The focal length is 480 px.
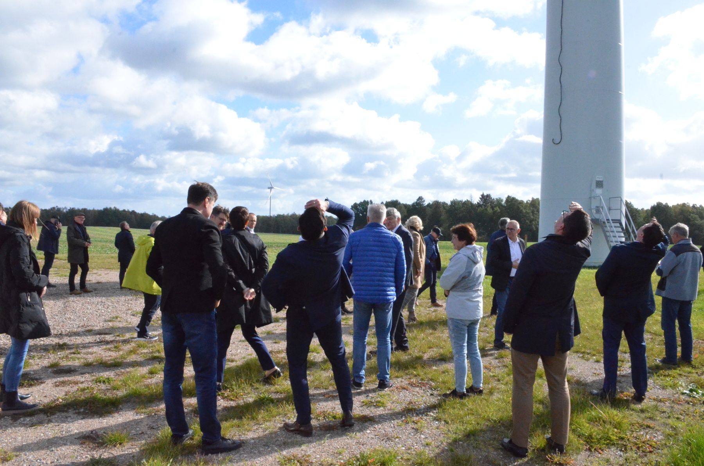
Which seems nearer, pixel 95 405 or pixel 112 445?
pixel 112 445

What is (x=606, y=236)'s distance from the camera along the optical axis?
21047 mm

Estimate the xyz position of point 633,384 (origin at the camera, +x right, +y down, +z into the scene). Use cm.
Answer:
(324, 175, 558)

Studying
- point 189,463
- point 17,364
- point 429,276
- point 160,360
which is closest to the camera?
point 189,463

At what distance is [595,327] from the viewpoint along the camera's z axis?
964 cm

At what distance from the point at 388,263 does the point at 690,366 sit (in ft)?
16.0

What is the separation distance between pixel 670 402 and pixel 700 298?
395 inches

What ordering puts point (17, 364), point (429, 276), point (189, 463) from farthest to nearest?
point (429, 276) → point (17, 364) → point (189, 463)

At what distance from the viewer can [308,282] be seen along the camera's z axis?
4363 mm

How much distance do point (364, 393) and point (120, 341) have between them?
4837 millimetres

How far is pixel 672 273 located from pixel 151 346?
8002mm

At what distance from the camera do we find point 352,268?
5785 millimetres

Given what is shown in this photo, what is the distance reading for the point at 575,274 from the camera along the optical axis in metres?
4.14

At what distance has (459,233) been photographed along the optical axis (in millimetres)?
5676

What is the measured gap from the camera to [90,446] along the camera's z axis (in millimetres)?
4262

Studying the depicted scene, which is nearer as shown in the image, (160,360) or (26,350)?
(26,350)

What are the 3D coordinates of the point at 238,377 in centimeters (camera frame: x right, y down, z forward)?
(-144, 182, 612)

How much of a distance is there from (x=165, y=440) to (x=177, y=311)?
1.21 metres

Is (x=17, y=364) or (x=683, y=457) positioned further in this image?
(x=17, y=364)

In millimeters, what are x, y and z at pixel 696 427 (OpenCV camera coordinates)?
(3331, 1880, 4668)

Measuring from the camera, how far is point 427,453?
427cm

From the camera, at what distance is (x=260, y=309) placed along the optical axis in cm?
582

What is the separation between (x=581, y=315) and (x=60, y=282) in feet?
48.6
